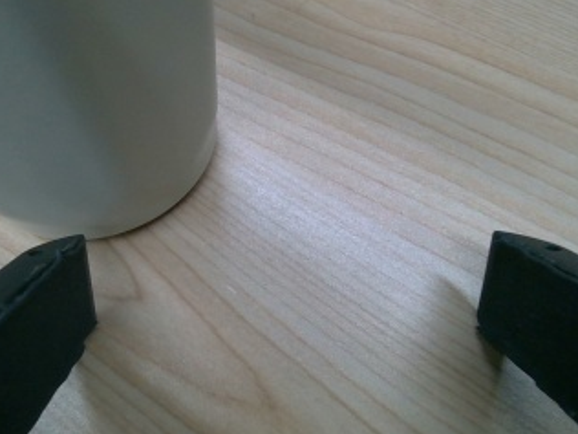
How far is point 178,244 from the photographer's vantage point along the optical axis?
106 mm

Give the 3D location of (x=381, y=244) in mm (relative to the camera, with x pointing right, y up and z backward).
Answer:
(25, -7, -111)

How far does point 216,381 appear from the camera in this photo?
0.300 ft

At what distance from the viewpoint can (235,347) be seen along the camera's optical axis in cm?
9.5

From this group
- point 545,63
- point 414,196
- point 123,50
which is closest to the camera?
point 123,50

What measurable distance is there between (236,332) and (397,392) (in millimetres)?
40

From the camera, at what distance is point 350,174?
0.394ft

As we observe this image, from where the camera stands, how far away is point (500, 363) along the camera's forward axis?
0.100 meters

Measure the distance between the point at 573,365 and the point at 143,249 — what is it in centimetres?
9.3

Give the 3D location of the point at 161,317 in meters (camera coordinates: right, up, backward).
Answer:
(-0.032, -0.025, -0.097)

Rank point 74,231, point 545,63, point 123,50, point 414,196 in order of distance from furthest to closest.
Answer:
1. point 545,63
2. point 414,196
3. point 74,231
4. point 123,50

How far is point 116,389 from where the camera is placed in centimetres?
8.9

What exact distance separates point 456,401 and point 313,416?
33mm

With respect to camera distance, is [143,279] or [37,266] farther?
[143,279]

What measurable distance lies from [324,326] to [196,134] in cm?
5.7

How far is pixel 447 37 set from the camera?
15.1 cm

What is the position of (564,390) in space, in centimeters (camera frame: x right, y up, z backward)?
(4.6, -2.9, -7.1)

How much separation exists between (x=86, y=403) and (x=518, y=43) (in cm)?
17.9

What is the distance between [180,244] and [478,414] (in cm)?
8.2

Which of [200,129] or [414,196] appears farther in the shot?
[414,196]

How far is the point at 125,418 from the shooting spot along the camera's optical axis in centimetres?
8.6

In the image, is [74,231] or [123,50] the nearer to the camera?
[123,50]

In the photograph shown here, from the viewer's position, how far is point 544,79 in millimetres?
144
